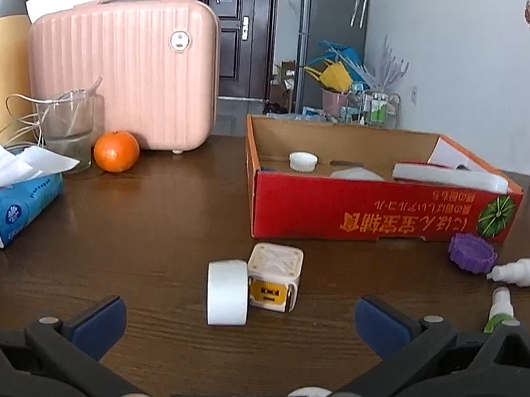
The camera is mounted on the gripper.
I'd like to know the width of the white tape roll.
1: 2.7 centimetres
2: 1.4 centimetres
Answer: 1
How long is the white tape roll?
1: 4.4 centimetres
2: 2.8 centimetres
Answer: 1
As seen in the photo, which lies farther from the camera: the pink case or the white tape roll?
1: the pink case
2: the white tape roll
Answer: 1
Which of the beige cube and the box is at the front, depth-wise?
1: the beige cube
2: the box
Answer: 1
